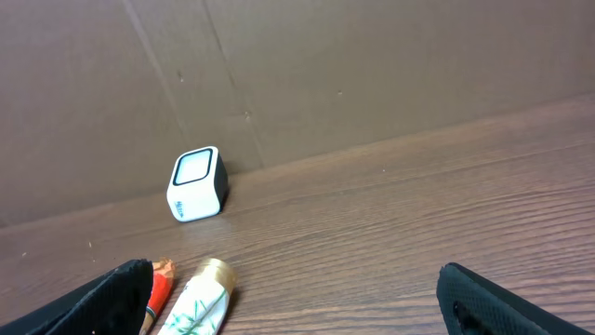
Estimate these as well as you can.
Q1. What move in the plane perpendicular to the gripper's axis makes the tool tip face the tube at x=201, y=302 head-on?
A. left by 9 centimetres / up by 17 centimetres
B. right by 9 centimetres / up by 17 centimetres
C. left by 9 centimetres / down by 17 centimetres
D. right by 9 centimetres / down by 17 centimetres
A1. C. left by 9 centimetres / down by 17 centimetres

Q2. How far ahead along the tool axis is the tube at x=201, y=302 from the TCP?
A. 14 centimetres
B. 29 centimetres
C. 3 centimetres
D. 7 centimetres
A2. A. 14 centimetres

